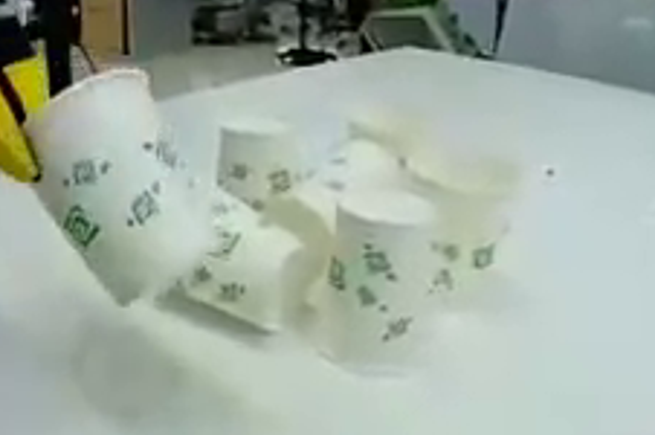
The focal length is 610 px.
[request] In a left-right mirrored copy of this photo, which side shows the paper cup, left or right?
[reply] Right
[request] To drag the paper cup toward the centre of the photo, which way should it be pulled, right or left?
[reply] Right
